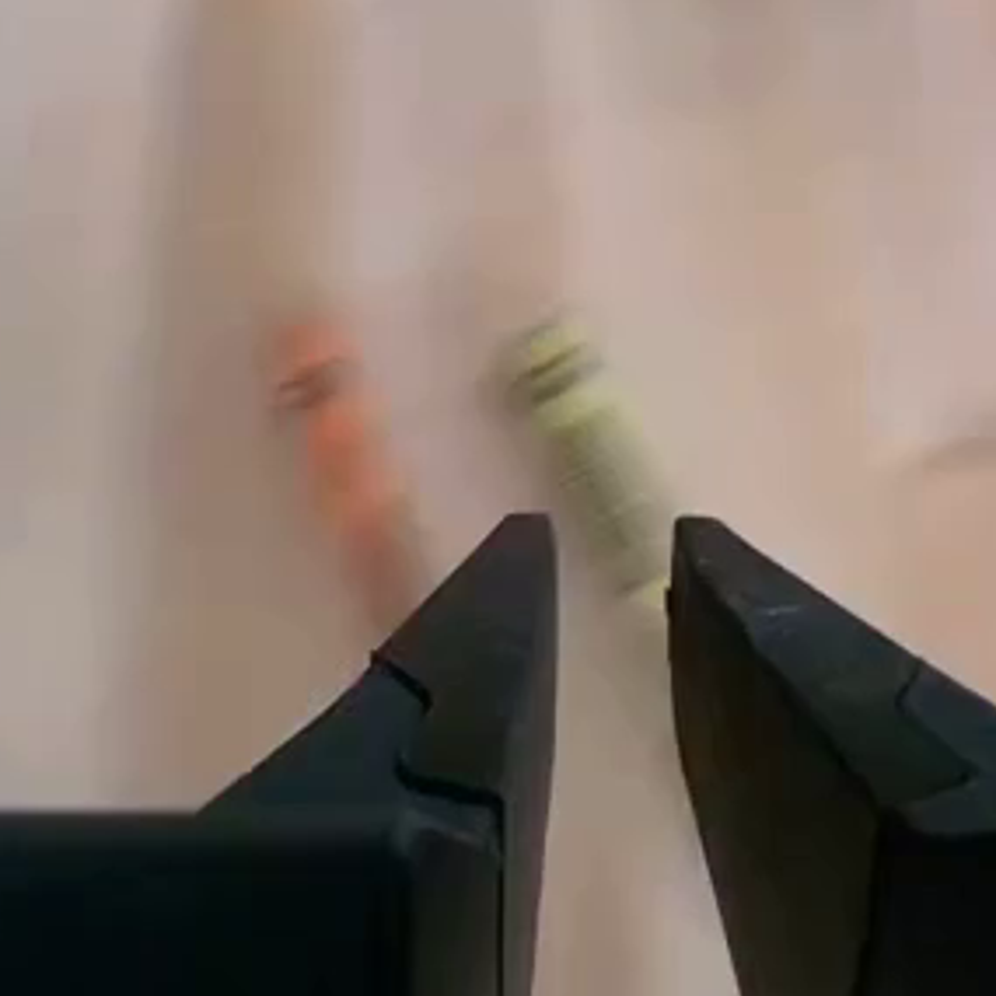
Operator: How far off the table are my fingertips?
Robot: ~5.8 cm
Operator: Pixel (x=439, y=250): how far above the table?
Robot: ~0.0 cm
